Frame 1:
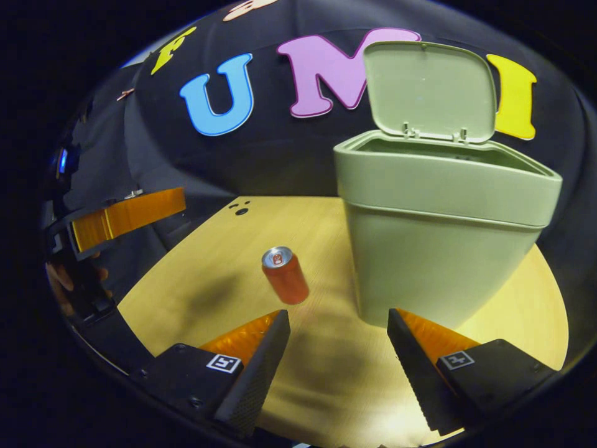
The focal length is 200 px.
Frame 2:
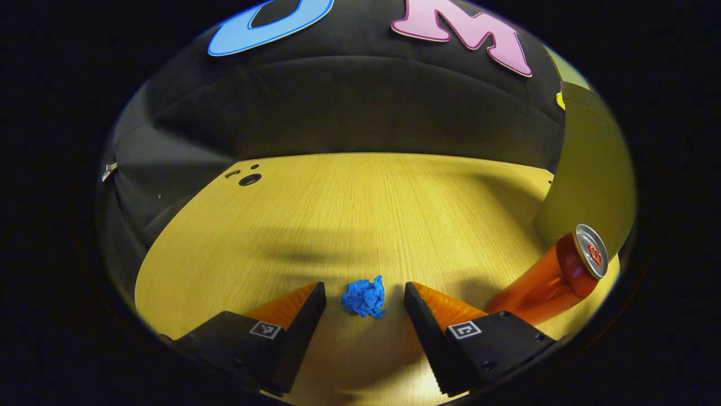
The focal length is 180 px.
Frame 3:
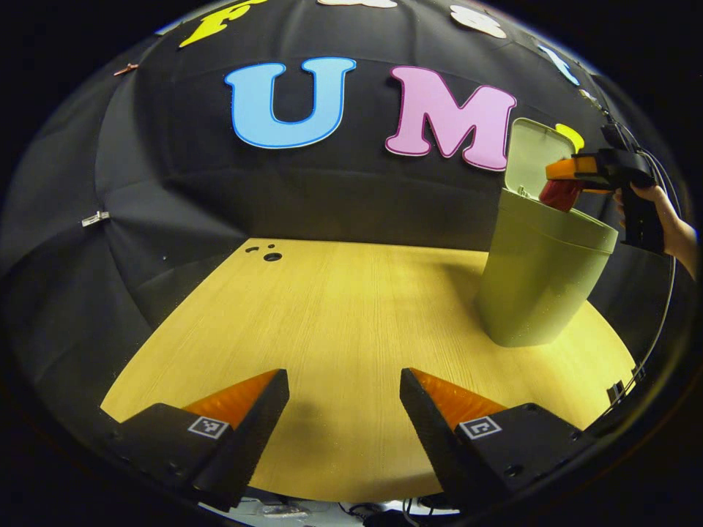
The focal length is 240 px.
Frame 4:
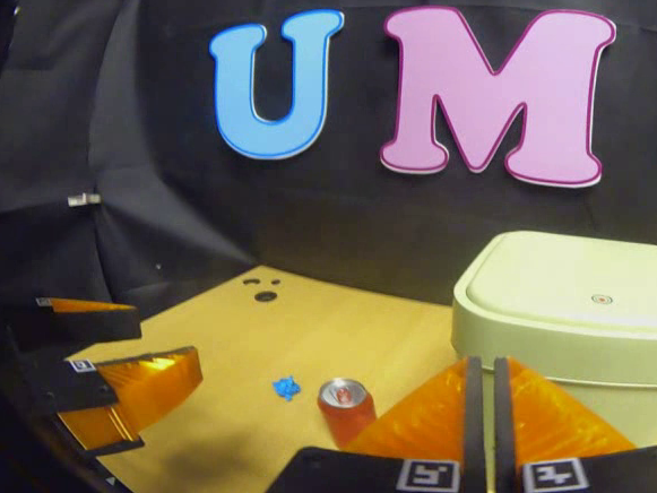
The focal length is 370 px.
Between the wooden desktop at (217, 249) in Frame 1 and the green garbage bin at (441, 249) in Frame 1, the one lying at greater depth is the wooden desktop.
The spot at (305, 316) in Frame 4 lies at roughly 76.0 cm from the camera.
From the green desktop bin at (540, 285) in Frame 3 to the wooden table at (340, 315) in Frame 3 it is 36.6 cm.
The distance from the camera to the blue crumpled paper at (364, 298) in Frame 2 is 13.0 cm.
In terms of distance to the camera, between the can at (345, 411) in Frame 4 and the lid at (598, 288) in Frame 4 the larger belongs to the can.
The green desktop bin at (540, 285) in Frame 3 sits 27.4 cm from the camera.
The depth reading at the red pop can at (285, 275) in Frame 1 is 30.8 cm.
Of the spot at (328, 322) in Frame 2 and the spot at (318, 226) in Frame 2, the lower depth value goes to the spot at (328, 322) in Frame 2.
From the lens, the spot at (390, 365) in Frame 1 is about 19.7 cm away.
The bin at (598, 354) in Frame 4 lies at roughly 15.6 cm from the camera.
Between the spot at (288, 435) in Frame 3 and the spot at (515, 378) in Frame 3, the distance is 36.7 cm.
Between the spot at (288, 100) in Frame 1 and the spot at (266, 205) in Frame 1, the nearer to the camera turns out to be the spot at (288, 100) in Frame 1.
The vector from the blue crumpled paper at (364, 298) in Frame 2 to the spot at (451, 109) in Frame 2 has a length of 39.9 cm.
